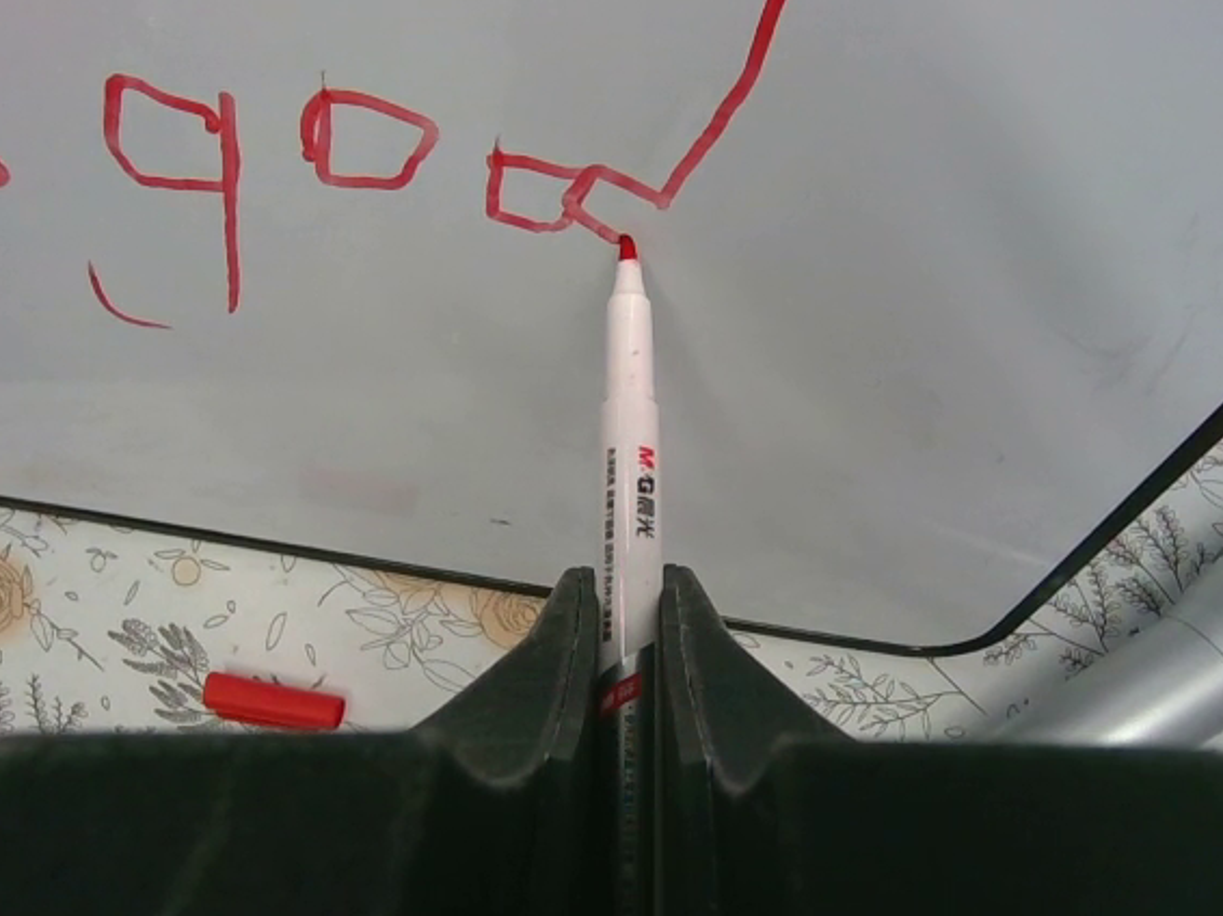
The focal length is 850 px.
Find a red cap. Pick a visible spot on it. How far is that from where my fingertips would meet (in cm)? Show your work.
Where the fingertips would meet: pixel (634, 585), depth ≈ 14.9 cm
Red cap: pixel (236, 698), depth ≈ 26.2 cm
Ahead = object depth - fingertip depth = 26.2 - 14.9 = 11.3 cm
Right of the fingertips ≈ -12.5 cm
Down from the fingertips ≈ 5.0 cm
Distance = sqrt(ahead^2 + right^2 + down^2) = sqrt(11.3^2 + (-12.5)^2 + 5.0^2) = 17.6 cm
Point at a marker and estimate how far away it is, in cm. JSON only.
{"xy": [629, 580], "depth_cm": 12.0}
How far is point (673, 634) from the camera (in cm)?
10.3
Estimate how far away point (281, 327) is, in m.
0.190
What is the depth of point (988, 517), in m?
0.221
